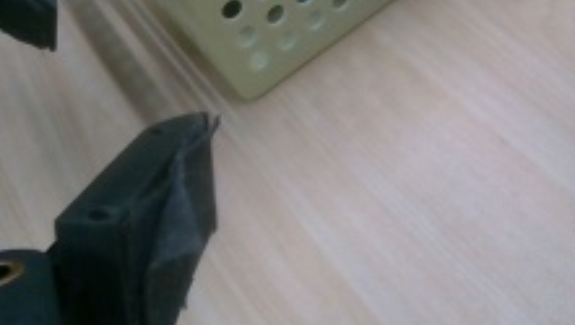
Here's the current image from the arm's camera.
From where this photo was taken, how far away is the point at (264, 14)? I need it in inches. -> 8.7in
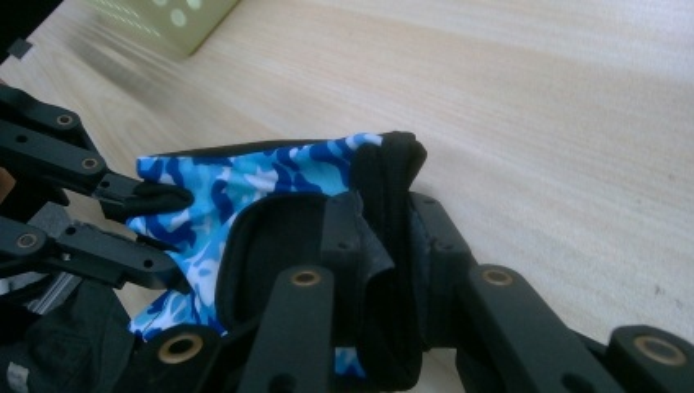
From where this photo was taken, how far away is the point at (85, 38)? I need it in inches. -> 12.8in
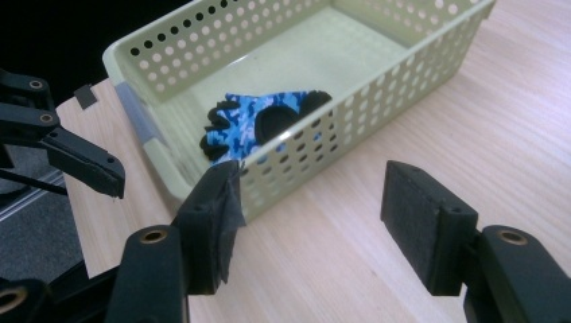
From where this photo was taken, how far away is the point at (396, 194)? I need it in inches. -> 3.6in
